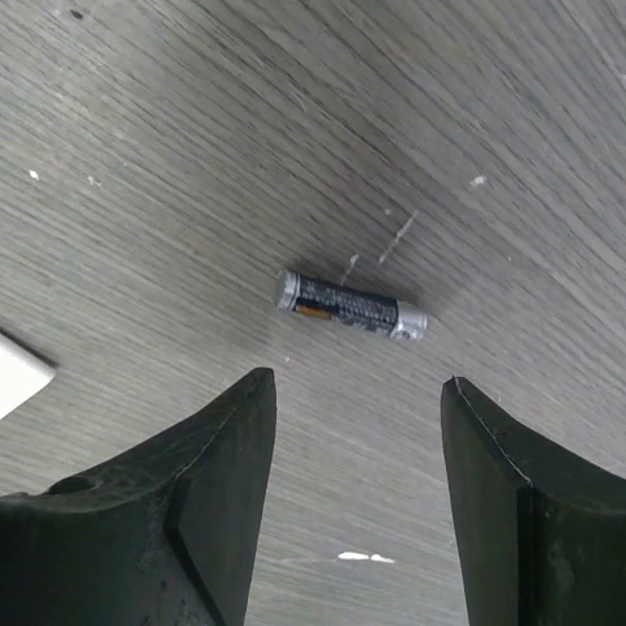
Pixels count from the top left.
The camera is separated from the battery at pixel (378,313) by 15 cm.
